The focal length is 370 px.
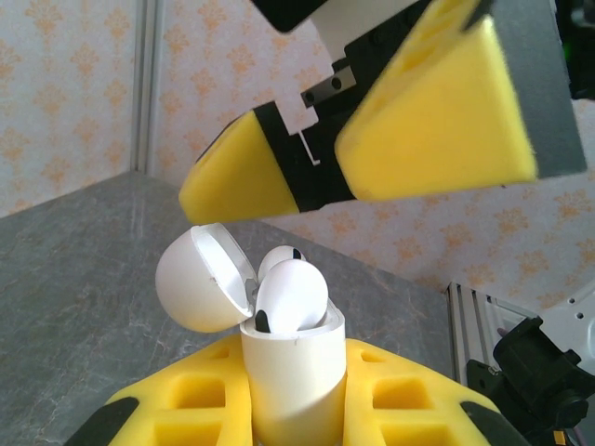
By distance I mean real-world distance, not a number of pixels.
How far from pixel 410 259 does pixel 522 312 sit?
0.22 meters

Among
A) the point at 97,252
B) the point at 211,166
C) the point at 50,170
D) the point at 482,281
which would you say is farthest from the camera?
the point at 482,281

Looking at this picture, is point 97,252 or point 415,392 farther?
point 97,252

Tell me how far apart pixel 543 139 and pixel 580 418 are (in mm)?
411

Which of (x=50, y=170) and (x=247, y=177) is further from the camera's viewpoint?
(x=50, y=170)

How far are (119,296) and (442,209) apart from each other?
55.6 centimetres

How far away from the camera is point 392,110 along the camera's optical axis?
0.237ft

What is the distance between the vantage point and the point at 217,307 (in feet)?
0.22

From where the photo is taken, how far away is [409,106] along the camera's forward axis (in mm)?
71

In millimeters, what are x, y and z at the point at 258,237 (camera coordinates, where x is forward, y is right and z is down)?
(693, -64, 26)

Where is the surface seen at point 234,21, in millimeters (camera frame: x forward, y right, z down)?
(668, -107, -372)

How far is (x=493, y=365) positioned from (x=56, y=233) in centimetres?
69.1

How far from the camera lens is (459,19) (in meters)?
0.08

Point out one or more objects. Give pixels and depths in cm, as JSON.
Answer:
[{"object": "lid", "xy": [200, 279], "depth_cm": 6.6}, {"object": "open case", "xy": [293, 372], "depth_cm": 6.4}]

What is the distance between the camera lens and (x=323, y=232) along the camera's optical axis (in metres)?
0.78

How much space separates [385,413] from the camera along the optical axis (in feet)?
0.19

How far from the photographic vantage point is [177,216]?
684 millimetres

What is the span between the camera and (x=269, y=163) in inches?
7.08
